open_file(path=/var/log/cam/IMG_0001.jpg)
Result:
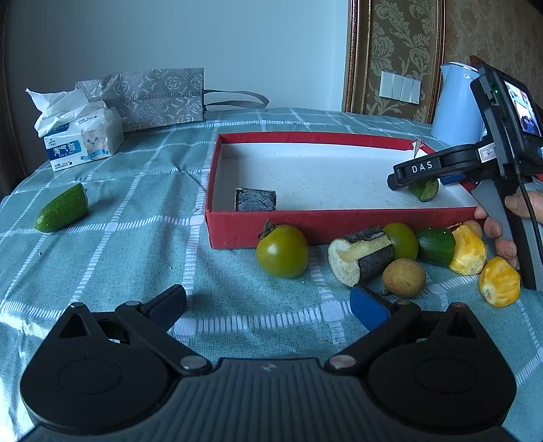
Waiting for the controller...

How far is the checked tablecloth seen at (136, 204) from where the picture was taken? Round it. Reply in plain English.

Somewhere near 10 inches.

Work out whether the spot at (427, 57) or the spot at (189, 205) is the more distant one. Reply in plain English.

Probably the spot at (427, 57).

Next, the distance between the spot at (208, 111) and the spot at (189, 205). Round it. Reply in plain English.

Estimated: 17 inches.

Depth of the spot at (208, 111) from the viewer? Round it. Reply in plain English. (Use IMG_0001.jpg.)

22 inches, roughly.

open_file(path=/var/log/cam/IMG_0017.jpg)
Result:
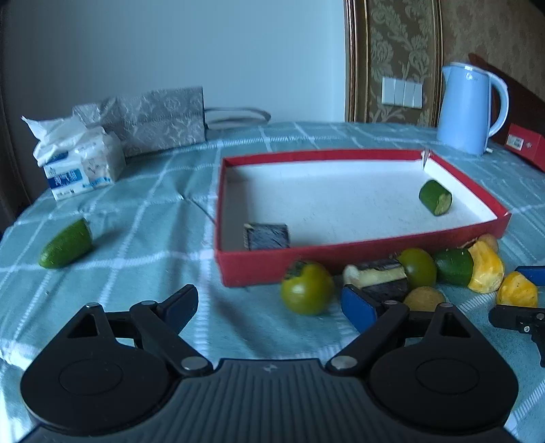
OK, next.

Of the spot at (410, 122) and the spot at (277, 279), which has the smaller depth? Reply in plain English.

The spot at (277, 279) is closer.

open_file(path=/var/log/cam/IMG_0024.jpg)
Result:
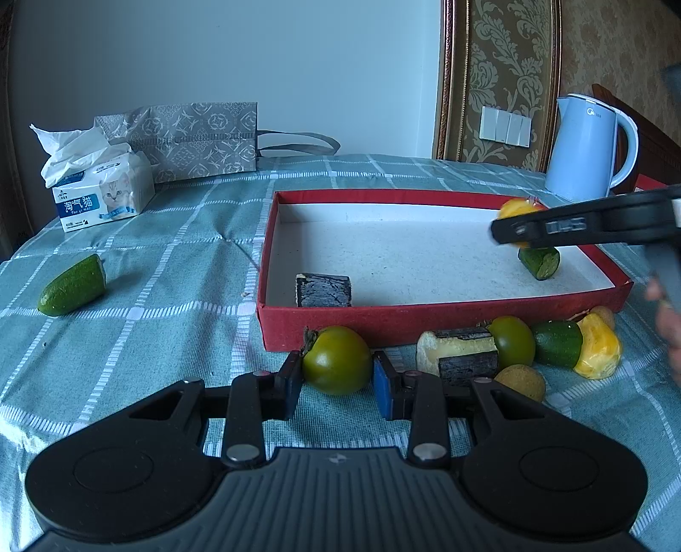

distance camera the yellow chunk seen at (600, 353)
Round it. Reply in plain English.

I'd say 6 inches.

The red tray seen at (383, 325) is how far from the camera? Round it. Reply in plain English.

About 7 inches from the camera.

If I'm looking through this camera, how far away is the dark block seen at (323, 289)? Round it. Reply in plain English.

I'd say 7 inches.

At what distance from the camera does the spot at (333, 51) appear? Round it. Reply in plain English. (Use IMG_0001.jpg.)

26 inches, roughly.

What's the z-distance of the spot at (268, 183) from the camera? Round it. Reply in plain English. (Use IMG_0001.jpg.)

Around 11 inches.

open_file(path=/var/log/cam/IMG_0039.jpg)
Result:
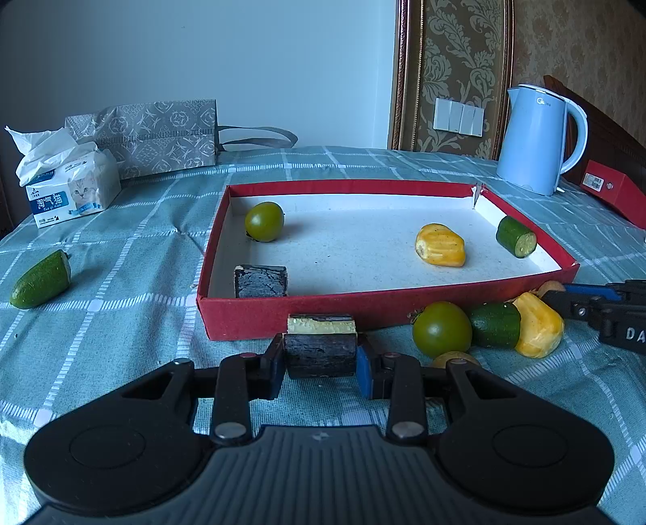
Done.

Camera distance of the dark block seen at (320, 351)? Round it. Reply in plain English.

It's 5 inches away.

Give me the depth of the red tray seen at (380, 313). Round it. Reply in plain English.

Around 7 inches.

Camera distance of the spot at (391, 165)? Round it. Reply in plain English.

21 inches from the camera.

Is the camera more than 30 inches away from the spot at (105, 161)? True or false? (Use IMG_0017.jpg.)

false

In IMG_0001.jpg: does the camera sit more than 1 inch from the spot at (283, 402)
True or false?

true

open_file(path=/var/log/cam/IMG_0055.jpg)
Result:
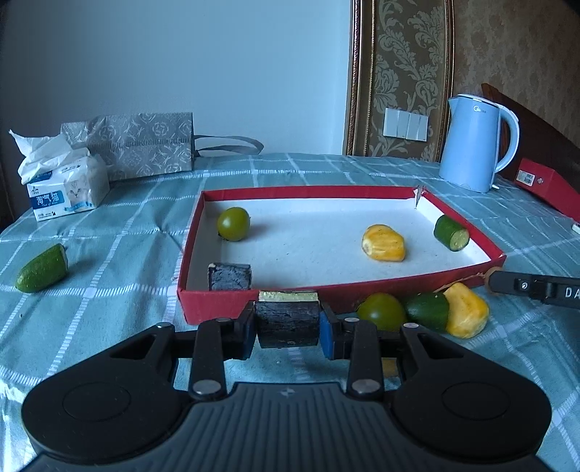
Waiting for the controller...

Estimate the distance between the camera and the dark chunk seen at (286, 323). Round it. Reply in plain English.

Roughly 5 inches from the viewpoint.

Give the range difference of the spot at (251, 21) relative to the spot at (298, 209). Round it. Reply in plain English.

The spot at (251, 21) is farther by 9 inches.

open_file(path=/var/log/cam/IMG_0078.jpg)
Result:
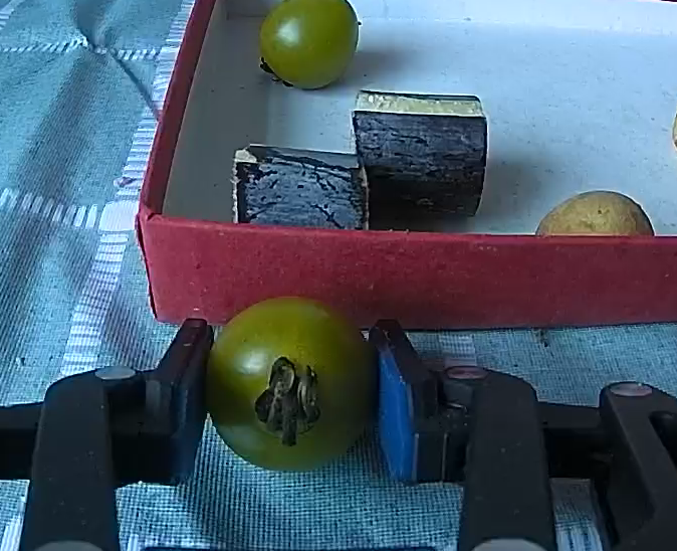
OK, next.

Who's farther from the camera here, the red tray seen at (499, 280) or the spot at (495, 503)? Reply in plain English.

The red tray seen at (499, 280) is the farther one.

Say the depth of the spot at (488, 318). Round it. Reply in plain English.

Around 7 inches.

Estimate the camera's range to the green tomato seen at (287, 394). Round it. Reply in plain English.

It's about 5 inches away.

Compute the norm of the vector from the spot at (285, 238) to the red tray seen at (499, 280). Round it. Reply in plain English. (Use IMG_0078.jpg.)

Somewhere around 2 inches.

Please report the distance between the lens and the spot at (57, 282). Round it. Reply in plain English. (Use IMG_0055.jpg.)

Roughly 8 inches.

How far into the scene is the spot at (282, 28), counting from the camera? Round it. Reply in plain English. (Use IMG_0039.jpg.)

It's 22 inches away.

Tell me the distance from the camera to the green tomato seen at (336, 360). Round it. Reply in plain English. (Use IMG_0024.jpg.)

About 5 inches.

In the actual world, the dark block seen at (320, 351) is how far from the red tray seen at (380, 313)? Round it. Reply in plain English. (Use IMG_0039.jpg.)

Straight line: 2 inches.

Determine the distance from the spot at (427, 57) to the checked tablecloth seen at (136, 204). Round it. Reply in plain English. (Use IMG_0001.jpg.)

About 39 inches apart.

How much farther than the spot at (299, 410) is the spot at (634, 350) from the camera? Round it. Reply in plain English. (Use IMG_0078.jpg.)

2 inches.

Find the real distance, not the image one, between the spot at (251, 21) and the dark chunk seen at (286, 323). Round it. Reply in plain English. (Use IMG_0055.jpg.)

It's about 32 inches.

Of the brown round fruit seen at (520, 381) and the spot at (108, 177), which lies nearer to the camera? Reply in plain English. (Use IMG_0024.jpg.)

The brown round fruit seen at (520, 381).

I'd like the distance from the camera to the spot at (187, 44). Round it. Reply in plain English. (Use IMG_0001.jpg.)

23 inches, roughly.

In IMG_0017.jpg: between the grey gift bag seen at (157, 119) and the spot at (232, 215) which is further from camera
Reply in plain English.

I'd go with the grey gift bag seen at (157, 119).

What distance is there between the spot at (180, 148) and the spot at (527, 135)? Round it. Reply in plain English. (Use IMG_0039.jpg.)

Approximately 27 inches.

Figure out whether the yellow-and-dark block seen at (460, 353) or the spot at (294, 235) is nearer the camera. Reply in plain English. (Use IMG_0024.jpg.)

The nearer one is the yellow-and-dark block seen at (460, 353).

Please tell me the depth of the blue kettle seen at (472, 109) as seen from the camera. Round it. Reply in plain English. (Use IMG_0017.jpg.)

Somewhere near 17 inches.

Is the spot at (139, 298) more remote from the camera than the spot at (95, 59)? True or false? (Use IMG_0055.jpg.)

false

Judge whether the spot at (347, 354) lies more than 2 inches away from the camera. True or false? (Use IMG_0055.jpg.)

true

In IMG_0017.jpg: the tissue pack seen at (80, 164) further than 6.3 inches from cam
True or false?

true

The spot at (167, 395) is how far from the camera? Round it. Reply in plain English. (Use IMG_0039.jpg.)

Estimated at 3 inches.

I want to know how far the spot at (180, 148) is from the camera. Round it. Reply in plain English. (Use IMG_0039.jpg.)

Looks like 17 inches.

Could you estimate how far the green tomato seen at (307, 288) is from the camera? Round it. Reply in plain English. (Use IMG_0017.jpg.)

6 inches from the camera.

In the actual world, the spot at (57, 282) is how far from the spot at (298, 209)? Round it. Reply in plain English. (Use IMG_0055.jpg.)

Estimated: 12 inches.

